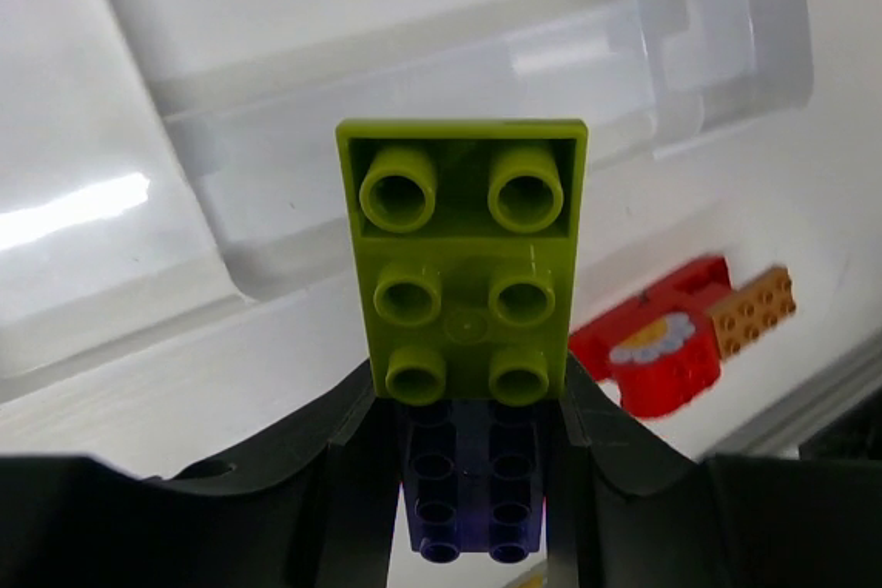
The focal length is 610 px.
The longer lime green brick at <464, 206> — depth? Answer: about 86 mm
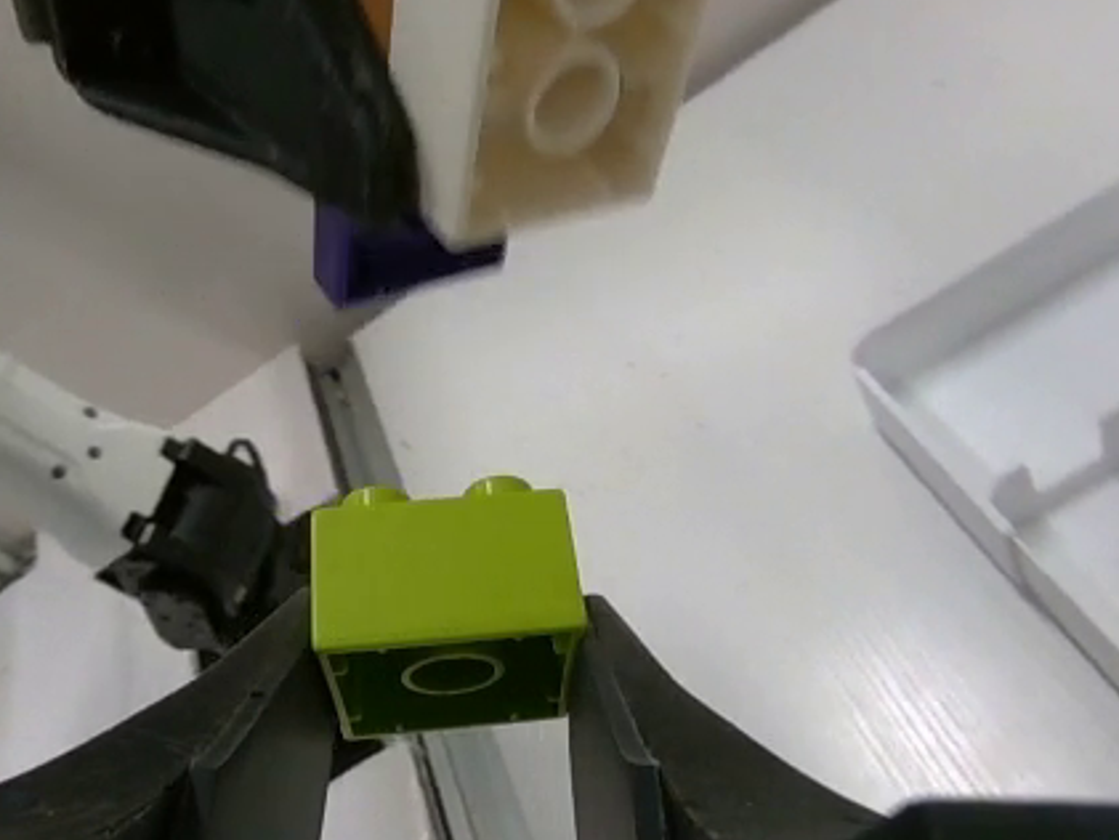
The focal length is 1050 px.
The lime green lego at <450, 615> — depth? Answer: about 135 mm
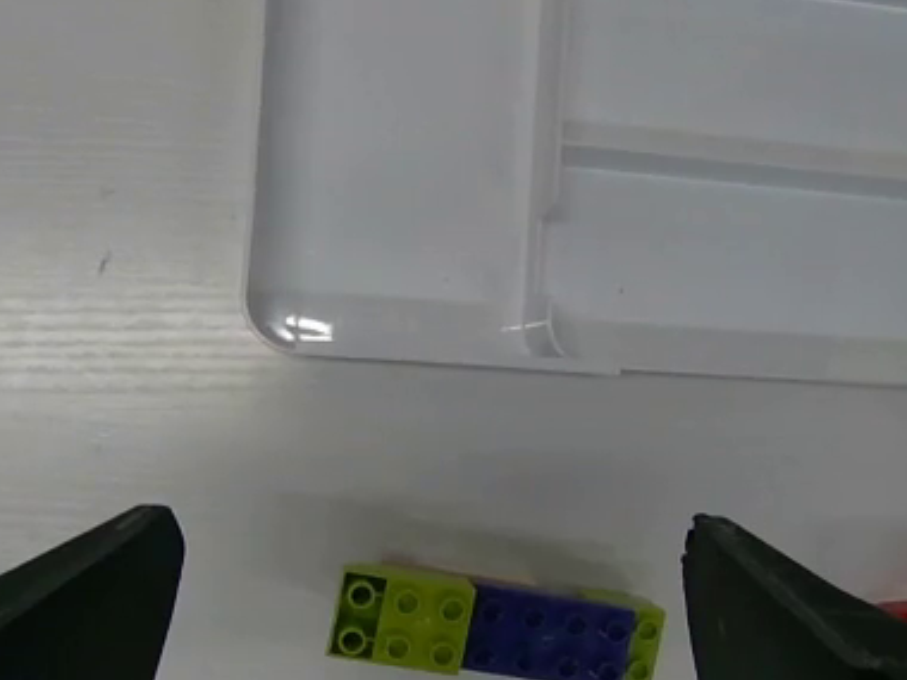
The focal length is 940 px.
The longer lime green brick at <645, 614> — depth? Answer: about 356 mm
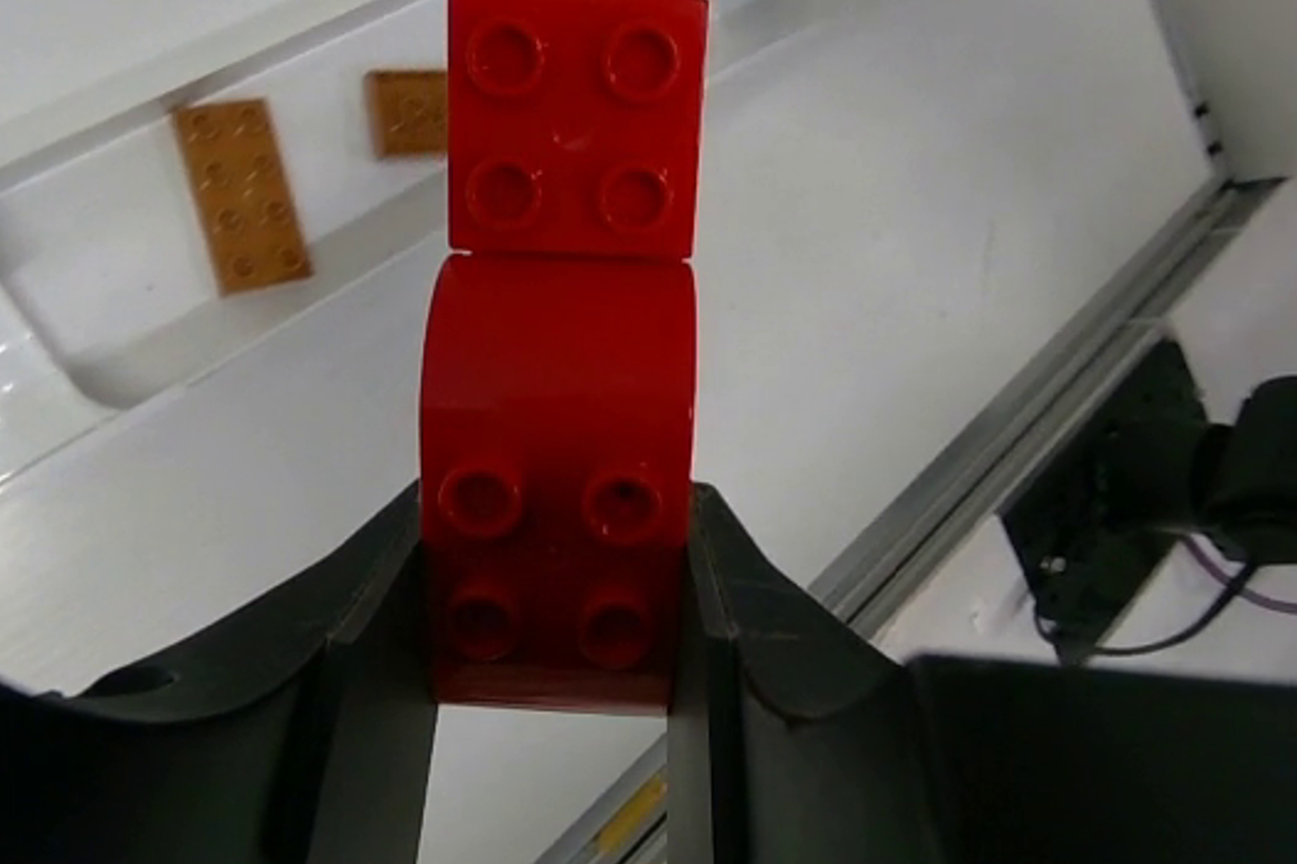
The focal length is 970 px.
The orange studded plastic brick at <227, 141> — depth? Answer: about 326 mm
